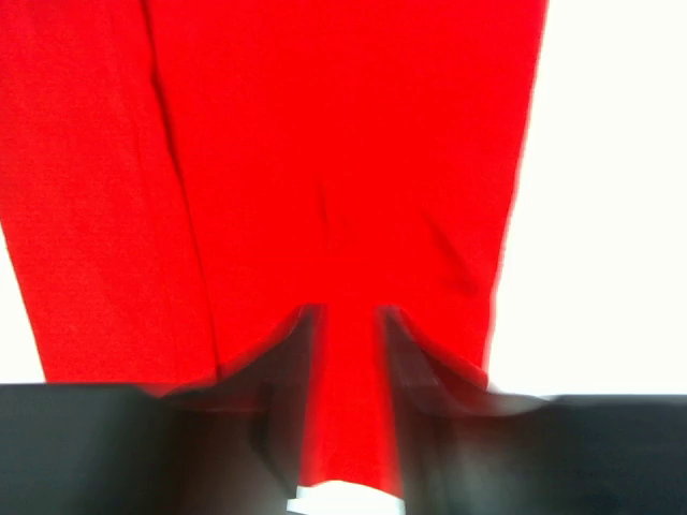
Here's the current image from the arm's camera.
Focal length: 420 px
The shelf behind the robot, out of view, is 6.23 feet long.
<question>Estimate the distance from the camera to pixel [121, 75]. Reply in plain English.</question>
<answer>It's roughly 19.6 cm from the lens.</answer>
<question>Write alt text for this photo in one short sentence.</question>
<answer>Two dark gripper fingers reach over red fabric lying on a bright white surface.</answer>
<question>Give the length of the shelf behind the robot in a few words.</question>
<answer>6.23 feet</answer>
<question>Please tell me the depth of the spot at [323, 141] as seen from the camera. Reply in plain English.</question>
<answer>19.6 cm.</answer>
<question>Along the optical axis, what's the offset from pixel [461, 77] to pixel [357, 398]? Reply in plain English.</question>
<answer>Pixel [357, 398] is 6.8 cm farther back.</answer>
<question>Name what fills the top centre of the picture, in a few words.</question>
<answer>Red fabric</answer>
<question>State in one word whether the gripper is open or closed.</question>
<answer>Open</answer>
